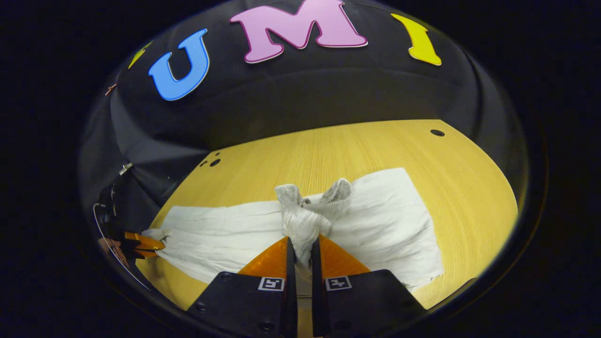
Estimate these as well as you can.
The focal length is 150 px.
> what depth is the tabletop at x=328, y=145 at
438 millimetres.
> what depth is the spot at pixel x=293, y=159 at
421 millimetres.
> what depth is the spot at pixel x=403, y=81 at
349 millimetres.
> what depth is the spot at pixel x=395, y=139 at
382 millimetres.
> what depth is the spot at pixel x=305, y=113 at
508 millimetres.
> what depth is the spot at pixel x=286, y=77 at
397 millimetres.
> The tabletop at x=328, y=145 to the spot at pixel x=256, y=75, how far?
365 millimetres.
